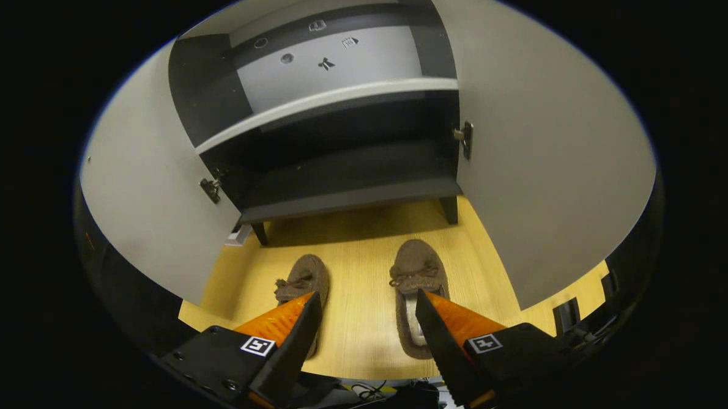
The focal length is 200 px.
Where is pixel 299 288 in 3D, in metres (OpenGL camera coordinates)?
(-0.104, -0.151, -0.273)

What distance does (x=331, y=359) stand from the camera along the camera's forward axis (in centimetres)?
21.5

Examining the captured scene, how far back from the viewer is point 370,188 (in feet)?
1.193

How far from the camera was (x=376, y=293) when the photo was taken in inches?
12.12

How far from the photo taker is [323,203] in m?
0.353

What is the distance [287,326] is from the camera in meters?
0.085

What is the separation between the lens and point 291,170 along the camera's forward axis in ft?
1.630

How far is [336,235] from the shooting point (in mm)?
436

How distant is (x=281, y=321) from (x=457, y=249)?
0.351 meters

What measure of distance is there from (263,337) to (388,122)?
565 mm

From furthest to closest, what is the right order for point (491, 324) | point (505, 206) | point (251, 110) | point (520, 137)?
1. point (251, 110)
2. point (505, 206)
3. point (520, 137)
4. point (491, 324)

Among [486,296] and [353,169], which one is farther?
[353,169]

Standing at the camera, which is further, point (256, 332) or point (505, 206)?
point (505, 206)

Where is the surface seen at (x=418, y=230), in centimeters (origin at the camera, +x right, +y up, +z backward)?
(11.7, -6.2, -40.6)

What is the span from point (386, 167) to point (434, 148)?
0.473 feet

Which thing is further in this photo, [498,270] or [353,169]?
[353,169]

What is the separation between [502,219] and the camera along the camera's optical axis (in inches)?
7.88

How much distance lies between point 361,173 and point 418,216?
169 mm

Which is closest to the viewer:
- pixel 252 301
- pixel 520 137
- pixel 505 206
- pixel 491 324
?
pixel 491 324

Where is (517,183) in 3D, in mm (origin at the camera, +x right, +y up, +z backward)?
(162, 28, -159)

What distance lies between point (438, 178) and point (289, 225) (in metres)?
0.385

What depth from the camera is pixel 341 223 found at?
1.515 ft

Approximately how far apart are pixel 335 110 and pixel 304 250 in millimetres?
424
